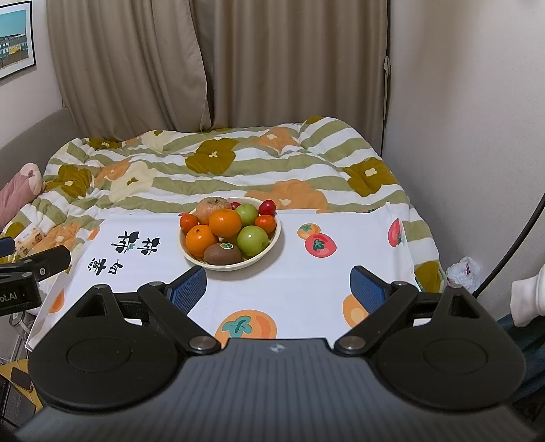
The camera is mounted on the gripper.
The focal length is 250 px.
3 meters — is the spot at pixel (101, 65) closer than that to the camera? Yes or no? yes
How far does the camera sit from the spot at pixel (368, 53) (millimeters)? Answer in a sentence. In camera coordinates, the spot at pixel (368, 53) has a depth of 1163 millimeters.
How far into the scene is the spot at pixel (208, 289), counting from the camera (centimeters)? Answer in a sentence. Seen from the camera, the spot at pixel (208, 289) lies at a depth of 40.2 centimeters.
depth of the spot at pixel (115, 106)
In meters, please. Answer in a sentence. In camera coordinates, the spot at pixel (115, 106) has a depth of 1.355 meters.
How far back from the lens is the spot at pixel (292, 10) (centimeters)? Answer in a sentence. The spot at pixel (292, 10) has a depth from the camera of 103.4 centimeters.
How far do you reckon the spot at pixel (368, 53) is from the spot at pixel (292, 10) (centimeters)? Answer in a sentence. The actual distance between the spot at pixel (368, 53) and the spot at pixel (292, 10) is close to 48.7 centimeters.
